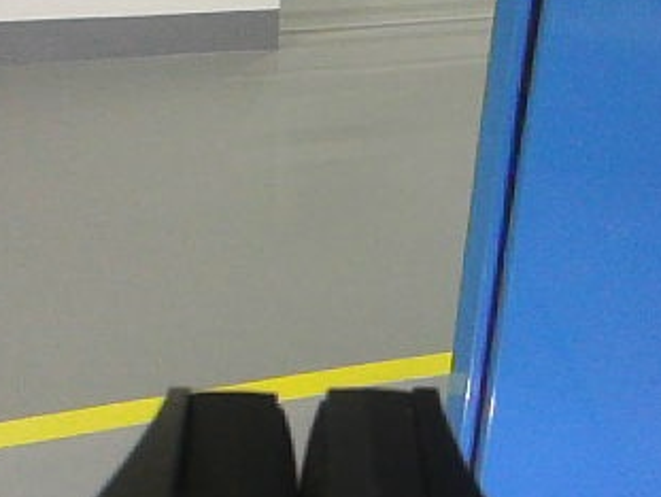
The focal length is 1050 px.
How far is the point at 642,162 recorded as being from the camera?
0.63 metres

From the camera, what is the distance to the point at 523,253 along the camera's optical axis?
65.7cm

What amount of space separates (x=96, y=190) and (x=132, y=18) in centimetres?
85.5

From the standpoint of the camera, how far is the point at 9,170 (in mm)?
2237

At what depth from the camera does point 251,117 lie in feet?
8.26

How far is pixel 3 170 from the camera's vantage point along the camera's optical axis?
2236 mm

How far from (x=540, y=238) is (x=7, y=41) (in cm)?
242.8

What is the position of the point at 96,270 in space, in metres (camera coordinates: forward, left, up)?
(1.903, 0.427, -0.041)

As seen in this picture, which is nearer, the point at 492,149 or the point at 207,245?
the point at 492,149

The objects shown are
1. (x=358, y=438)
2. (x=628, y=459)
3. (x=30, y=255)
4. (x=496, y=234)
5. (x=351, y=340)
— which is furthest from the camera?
(x=30, y=255)

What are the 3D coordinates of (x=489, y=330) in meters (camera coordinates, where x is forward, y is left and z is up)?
(0.688, -0.103, -0.053)

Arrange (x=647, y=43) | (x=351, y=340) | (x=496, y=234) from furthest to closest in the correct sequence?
(x=351, y=340) > (x=496, y=234) > (x=647, y=43)

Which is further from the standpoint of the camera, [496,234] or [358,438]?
[496,234]

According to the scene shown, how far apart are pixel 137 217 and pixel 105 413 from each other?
0.59m

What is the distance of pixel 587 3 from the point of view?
0.58 m

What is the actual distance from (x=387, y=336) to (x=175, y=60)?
1378 millimetres

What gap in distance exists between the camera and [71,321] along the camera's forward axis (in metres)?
1.77

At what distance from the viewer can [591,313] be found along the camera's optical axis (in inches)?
26.70

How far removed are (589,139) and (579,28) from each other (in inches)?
2.68

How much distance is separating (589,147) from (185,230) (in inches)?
58.32

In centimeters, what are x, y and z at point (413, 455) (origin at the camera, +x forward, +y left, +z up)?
(10.3, -0.8, -2.0)

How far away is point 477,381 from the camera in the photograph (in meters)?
0.71

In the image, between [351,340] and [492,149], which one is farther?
[351,340]
